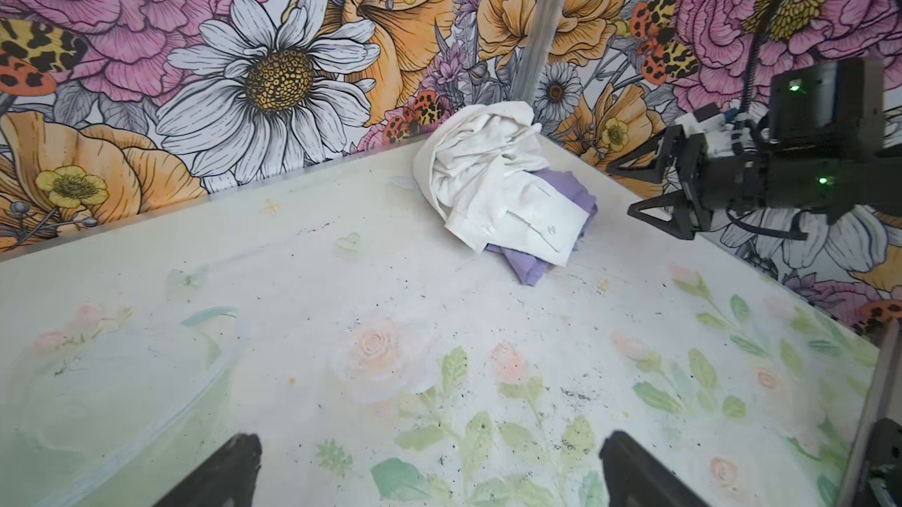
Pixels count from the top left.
In the pointing direction, the distance still to close between the jaws and the cloth at column 530, row 267 is 14.2 in.
To line the gripper up with the cloth at column 530, row 267, it needs to move 5.4 in right.
